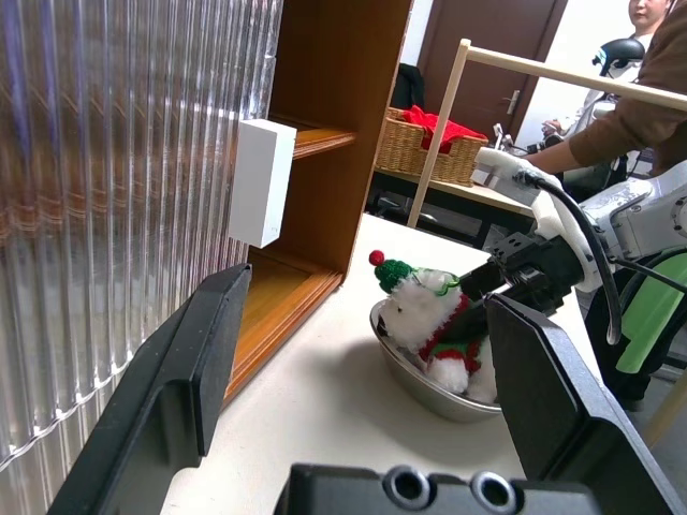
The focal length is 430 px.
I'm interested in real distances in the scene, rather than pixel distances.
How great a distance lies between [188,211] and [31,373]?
8.3 cm

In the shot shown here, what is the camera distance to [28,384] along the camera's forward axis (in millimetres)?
130

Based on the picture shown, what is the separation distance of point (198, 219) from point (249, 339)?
17.2cm

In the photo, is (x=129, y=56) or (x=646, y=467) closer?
(x=646, y=467)

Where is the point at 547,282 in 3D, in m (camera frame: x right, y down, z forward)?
(0.146, 0.017, 0.300)

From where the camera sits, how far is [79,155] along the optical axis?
0.122 meters

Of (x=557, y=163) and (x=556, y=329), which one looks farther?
(x=557, y=163)

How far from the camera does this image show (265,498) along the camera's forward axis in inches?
9.64

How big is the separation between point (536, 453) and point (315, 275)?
39.0 centimetres

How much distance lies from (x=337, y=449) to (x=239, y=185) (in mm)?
194

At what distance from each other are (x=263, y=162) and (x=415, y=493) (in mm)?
168

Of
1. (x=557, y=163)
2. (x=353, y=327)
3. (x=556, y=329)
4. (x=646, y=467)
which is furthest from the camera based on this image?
(x=557, y=163)

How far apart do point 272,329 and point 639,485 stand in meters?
0.314

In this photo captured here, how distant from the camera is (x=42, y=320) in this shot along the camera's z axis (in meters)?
0.128

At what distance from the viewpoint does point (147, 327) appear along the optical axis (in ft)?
0.590

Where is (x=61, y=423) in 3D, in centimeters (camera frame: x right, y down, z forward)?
(-10.1, 5.9, 14.8)

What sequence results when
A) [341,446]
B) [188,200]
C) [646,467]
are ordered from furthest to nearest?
[341,446] → [188,200] → [646,467]

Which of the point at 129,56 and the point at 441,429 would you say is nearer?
the point at 129,56

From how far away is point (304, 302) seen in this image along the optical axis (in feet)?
1.353

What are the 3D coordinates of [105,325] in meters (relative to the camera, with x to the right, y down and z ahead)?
(-0.088, 0.025, 0.155)

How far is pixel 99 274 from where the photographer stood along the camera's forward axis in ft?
0.474

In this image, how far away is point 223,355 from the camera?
0.276ft

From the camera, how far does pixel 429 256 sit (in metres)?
0.657
